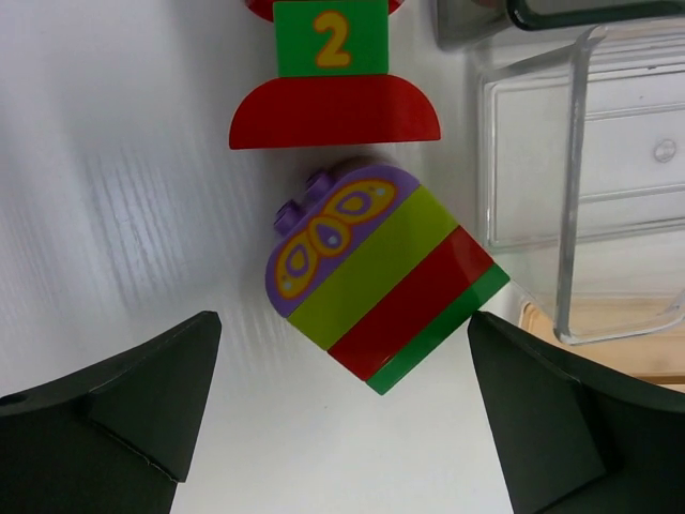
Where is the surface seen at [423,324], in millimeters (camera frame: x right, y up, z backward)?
(24, -21, -139)

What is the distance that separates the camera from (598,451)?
0.07 meters

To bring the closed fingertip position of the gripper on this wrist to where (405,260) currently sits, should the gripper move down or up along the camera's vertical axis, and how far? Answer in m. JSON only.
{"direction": "up", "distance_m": 0.022}

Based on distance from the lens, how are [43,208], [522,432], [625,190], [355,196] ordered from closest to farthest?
1. [522,432]
2. [355,196]
3. [43,208]
4. [625,190]

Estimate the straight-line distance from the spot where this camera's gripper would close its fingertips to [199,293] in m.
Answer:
0.06

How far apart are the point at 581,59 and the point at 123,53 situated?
0.16 meters

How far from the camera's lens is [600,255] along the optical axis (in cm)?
18.2

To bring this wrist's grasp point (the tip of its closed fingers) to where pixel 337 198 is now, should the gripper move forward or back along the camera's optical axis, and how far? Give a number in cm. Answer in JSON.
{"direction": "back", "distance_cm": 1.9}

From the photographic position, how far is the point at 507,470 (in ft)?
0.39

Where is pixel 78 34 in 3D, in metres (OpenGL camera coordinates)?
(-0.088, 0.074, -0.136)

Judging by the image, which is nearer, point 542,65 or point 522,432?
point 522,432

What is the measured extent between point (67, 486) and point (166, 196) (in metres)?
0.11

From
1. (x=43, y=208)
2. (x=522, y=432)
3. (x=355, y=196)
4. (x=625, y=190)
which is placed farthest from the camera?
(x=625, y=190)

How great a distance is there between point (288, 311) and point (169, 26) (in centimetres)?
10.2

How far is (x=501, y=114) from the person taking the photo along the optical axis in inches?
6.22

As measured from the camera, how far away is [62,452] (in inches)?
2.68

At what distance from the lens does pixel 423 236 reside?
0.13 m

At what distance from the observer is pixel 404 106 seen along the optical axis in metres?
0.12

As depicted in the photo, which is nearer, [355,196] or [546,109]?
[355,196]

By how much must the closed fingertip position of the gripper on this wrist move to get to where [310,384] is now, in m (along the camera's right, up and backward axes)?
(-0.015, -0.033, -0.039)

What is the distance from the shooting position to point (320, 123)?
0.403 ft

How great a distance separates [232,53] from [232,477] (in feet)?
0.60

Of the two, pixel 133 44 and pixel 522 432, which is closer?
pixel 522 432

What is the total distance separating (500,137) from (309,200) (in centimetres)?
8.0

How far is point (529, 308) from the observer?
0.610 feet

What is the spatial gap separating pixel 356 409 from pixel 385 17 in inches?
6.19

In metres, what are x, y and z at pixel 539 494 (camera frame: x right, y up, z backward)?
(0.044, -0.054, -0.098)
